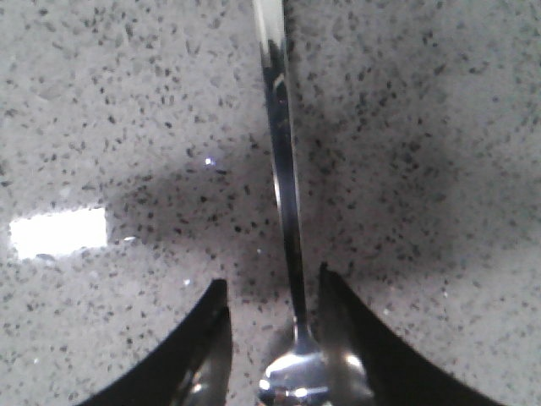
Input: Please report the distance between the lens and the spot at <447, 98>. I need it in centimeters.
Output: 12.8 centimeters.
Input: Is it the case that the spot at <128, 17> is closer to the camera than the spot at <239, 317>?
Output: Yes.
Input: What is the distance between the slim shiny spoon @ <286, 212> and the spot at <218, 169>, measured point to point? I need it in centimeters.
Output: 2.6 centimeters.
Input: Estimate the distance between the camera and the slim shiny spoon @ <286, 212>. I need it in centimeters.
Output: 13.4 centimeters.
